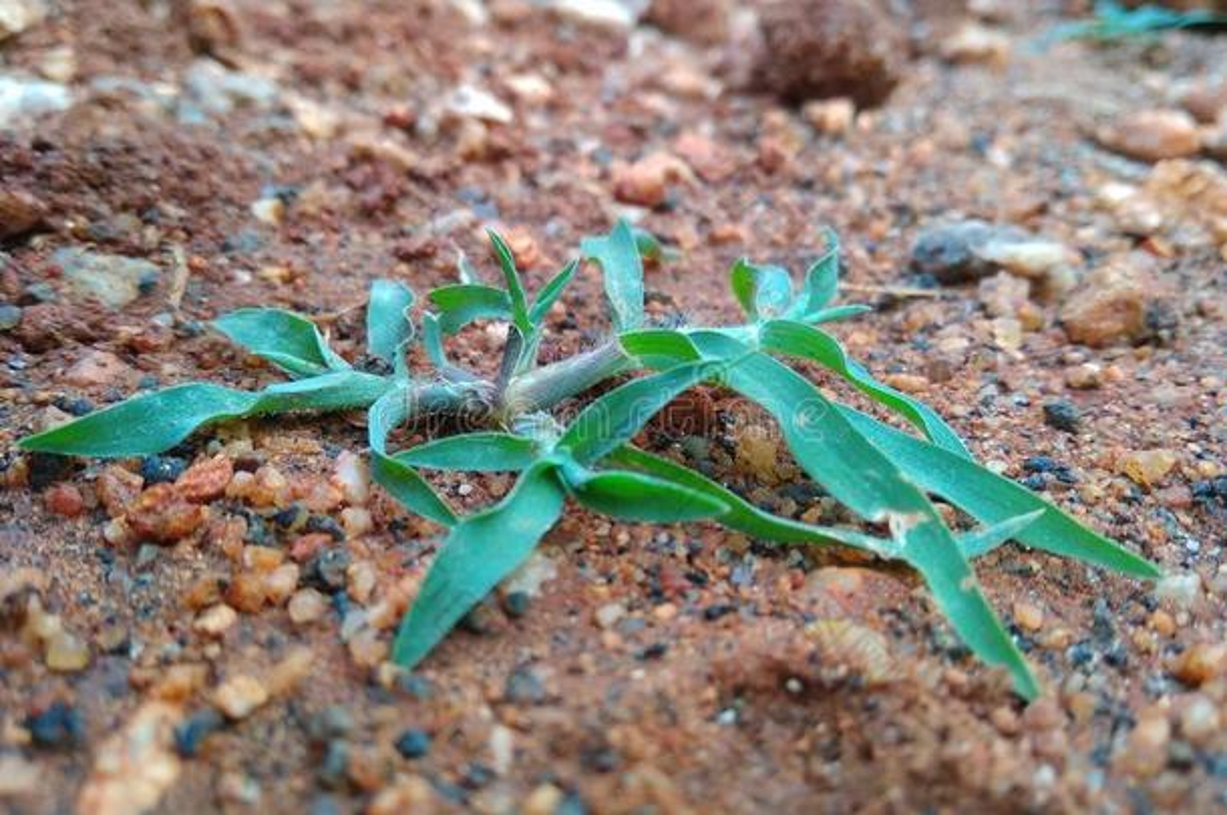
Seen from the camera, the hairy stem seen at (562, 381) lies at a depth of 0.179 metres.
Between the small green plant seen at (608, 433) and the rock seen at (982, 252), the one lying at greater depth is the rock.
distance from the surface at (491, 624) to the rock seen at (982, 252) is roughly 0.091 metres
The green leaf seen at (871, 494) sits 0.163 metres from the camera.
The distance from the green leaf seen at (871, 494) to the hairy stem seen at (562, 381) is 0.034 metres.
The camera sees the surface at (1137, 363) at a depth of 0.202 metres.
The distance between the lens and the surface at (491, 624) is 0.157 metres.
